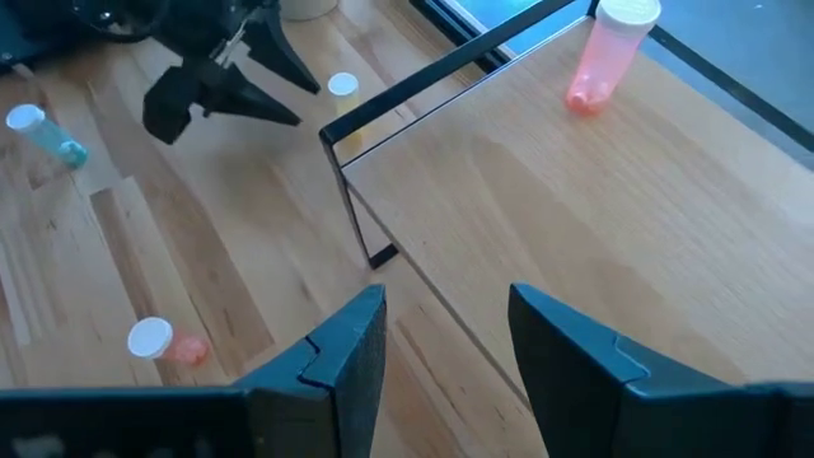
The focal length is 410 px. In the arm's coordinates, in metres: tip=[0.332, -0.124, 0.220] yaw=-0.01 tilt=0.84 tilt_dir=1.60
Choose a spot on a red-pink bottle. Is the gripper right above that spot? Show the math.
Red-pink bottle: pixel (617, 52)
Where the gripper would land: (445, 395)
Offset right in the image ≈ 0.085 m
Offset up in the image ≈ 0.134 m
Image right, in the arm's axes = (cos(yaw), sin(yaw)) = (cos(-0.01), sin(-0.01)) = (1.000, -0.010)
Image up, in the arm's axes = (-sin(yaw), cos(yaw)) = (0.010, 1.000)
Move = offset right × image right + offset up × image up = 0.085 × (1.000, -0.010) + 0.134 × (0.010, 1.000) = (0.086, 0.133) m
Goal = tip + move = (0.332, -0.124) + (0.086, 0.133) = (0.418, 0.009) m
Length of the move = √(0.086² + 0.133²) = 0.158 m
Lined up (within 0.02 m)? 0.158 ≥ 0.02, so no
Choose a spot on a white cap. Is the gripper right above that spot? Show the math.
White cap: pixel (150, 332)
Where the gripper would land: (445, 395)
Offset right in the image ≈ -0.198 m
Offset up in the image ≈ 0.032 m
Image right, in the arm's axes = (cos(yaw), sin(yaw)) = (cos(-0.01), sin(-0.01)) = (1.000, -0.010)
Image up, in the arm's axes = (-sin(yaw), cos(yaw)) = (0.010, 1.000)
Move = offset right × image right + offset up × image up = -0.198 × (1.000, -0.010) + 0.032 × (0.010, 1.000) = (-0.198, 0.034) m
Goal = tip + move = (0.332, -0.124) + (-0.198, 0.034) = (0.134, -0.090) m
Length of the move = √((-0.198)² + 0.034²) = 0.201 m
Lined up (within 0.02 m)? 0.201 ≥ 0.02, so no
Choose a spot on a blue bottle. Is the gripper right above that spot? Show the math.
Blue bottle: pixel (27, 121)
Where the gripper would land: (445, 395)
Offset right in the image ≈ -0.360 m
Offset up in the image ≈ 0.216 m
Image right, in the arm's axes = (cos(yaw), sin(yaw)) = (cos(-0.01), sin(-0.01)) = (1.000, -0.010)
Image up, in the arm's axes = (-sin(yaw), cos(yaw)) = (0.010, 1.000)
Move = offset right × image right + offset up × image up = -0.360 × (1.000, -0.010) + 0.216 × (0.010, 1.000) = (-0.358, 0.220) m
Goal = tip + move = (0.332, -0.124) + (-0.358, 0.220) = (-0.026, 0.096) m
Length of the move = √((-0.358)² + 0.220²) = 0.420 m
Lined up (within 0.02 m)? 0.420 ≥ 0.02, so no
